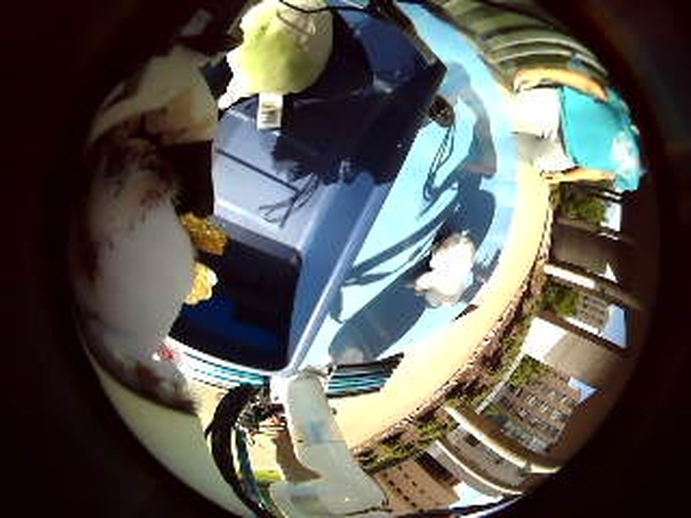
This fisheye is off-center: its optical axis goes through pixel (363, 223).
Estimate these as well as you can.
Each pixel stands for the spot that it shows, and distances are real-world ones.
Operator: need distance the spot at pixel 316,244 to the spot at pixel 430,275
Robot: 20.1 centimetres.
Operator: Tell me the distance between the camera and the spot at pixel 404,93.
Robot: 15.2 centimetres.
Operator: Quick one: how much further out is the spot at pixel 430,275 than the spot at pixel 286,376?
Robot: 14.7 centimetres.
